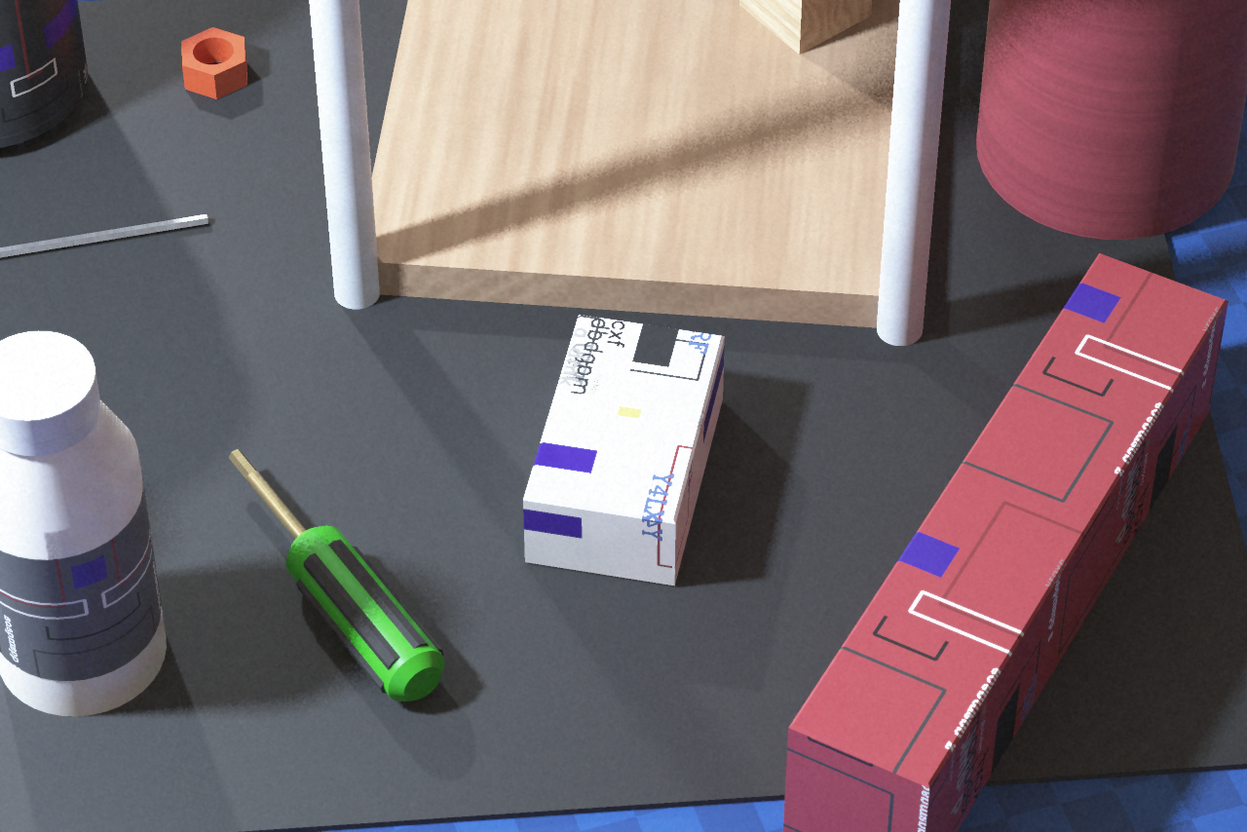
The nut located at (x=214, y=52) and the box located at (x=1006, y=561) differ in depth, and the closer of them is the box.
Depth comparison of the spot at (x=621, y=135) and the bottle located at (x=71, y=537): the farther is the spot at (x=621, y=135).
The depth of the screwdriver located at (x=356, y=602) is 95.7 cm.
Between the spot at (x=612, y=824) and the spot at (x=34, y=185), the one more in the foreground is the spot at (x=612, y=824).
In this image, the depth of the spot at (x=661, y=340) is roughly 100.8 cm.
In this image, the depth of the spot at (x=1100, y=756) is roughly 94.5 cm.
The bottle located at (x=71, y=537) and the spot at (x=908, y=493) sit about 24.0 cm from each other.
